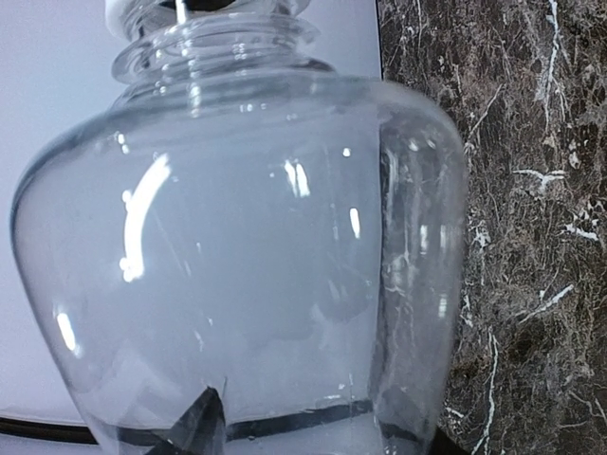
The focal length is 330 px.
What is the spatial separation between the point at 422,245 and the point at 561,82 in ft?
0.760

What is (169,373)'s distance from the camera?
10.16 inches

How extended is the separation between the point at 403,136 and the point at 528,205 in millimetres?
167

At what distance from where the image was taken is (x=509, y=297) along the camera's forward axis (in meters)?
0.320

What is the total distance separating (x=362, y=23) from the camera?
57.1 cm

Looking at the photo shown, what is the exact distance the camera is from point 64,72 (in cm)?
43.5

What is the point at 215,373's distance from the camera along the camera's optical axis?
0.262 m

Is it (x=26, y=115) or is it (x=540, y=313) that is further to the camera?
(x=26, y=115)

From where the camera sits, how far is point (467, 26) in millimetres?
339

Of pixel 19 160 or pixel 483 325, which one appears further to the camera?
pixel 19 160

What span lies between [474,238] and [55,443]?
34.87 inches

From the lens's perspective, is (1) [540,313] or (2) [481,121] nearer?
(1) [540,313]

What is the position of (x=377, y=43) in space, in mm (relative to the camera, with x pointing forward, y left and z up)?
(585, -171, 386)

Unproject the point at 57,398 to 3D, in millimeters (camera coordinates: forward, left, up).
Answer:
(493, 504, -359)

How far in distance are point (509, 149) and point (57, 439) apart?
95.8 cm

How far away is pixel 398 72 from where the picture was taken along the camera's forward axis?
51.0 cm

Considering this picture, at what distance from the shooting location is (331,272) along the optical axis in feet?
0.880

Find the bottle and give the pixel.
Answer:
[237,265]
